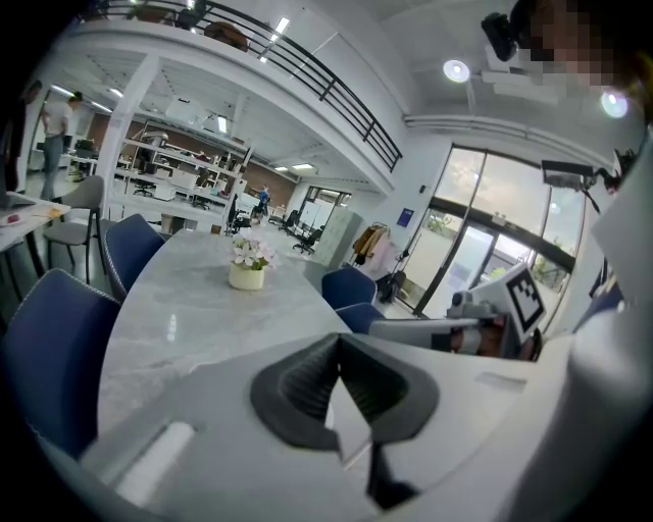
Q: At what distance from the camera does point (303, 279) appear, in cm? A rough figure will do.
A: 81
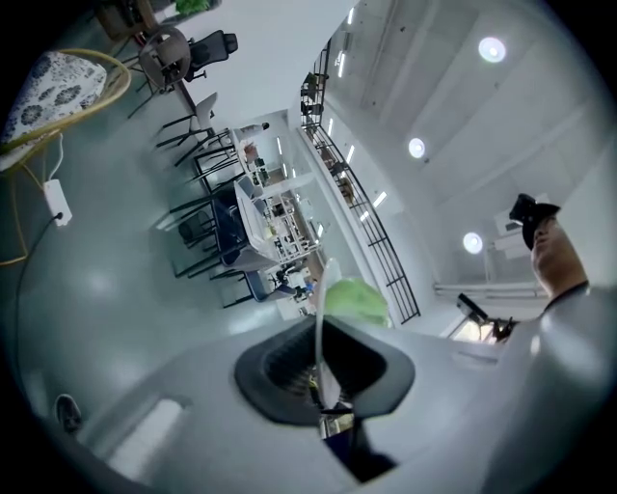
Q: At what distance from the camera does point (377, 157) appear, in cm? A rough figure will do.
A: 499
